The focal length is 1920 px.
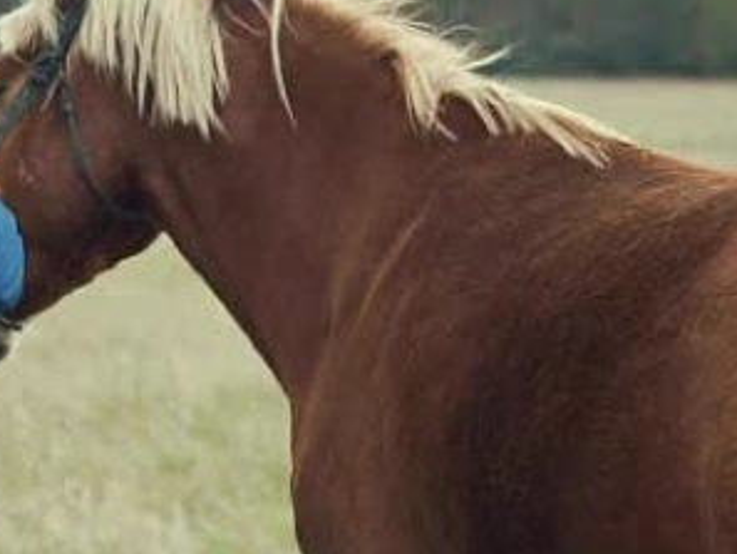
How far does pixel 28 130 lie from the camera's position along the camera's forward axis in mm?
4505

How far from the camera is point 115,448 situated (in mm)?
9703

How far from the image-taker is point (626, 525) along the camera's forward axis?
3120 millimetres

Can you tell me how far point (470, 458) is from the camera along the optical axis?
3.50 m

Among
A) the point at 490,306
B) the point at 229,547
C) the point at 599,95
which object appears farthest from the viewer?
the point at 599,95

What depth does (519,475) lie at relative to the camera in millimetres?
3364

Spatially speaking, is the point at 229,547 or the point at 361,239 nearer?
the point at 361,239

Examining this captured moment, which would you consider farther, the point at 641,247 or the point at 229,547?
the point at 229,547

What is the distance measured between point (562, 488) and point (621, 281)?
37 centimetres

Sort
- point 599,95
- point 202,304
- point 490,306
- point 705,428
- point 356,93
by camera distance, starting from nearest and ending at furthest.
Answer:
point 705,428
point 490,306
point 356,93
point 202,304
point 599,95

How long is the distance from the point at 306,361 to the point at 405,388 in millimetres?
605

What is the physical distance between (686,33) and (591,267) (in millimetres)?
28450

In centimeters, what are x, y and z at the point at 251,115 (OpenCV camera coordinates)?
(-27, -37, 438)

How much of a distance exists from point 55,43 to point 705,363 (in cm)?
202

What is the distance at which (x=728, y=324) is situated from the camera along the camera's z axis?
3.04 metres

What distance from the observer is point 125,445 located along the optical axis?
9783mm

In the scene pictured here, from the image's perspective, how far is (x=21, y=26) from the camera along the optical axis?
4532 mm

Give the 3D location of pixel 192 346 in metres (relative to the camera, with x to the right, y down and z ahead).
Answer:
(-1.26, 0.50, 13.68)

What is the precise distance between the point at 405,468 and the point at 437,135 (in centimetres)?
83

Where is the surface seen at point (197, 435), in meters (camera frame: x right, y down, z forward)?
(-0.92, 0.86, 10.35)

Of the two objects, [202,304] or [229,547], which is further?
[202,304]

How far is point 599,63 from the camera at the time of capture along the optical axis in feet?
103

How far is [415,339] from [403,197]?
17.9 inches
